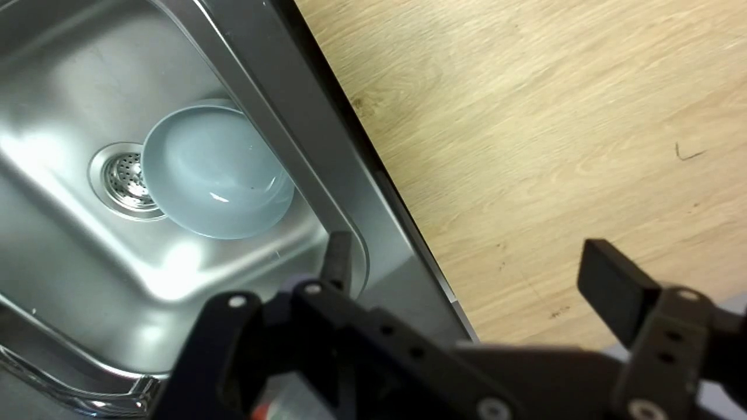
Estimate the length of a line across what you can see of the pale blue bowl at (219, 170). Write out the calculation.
Real size ≈ 19.5 cm
Edge pixels: (167, 115), (257, 235)
Size in pixels = √((257 − 167)² + (235 − 115)²) = 150 px
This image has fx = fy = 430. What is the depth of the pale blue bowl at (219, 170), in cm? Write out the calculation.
Depth = focal length × real size ÷ size in pixels = 430 × 19.5 ÷ 150 = 55.9 cm
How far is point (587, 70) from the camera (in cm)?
47.4
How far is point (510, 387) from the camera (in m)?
0.09
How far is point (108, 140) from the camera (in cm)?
56.3
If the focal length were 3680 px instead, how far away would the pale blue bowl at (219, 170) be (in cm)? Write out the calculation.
Depth = focal length × real size ÷ size in pixels = 3680 × 19.5 ÷ 150 = 478.4 cm
